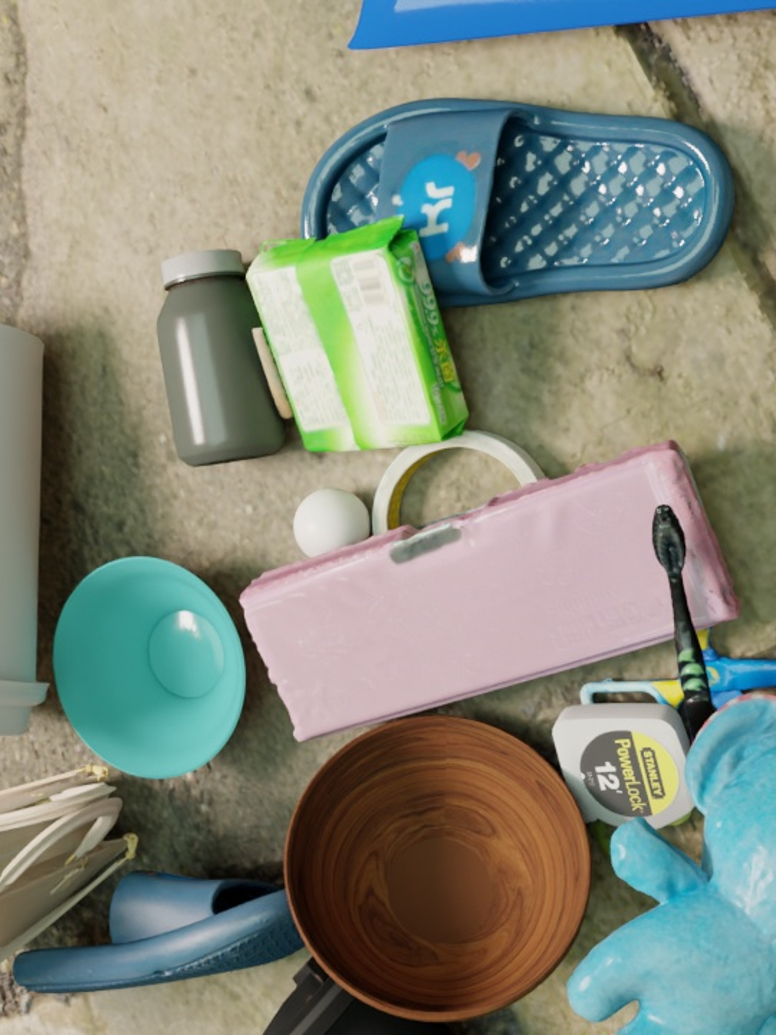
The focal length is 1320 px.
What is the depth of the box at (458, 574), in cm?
64.5
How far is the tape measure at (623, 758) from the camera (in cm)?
64.3
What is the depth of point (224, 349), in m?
0.670
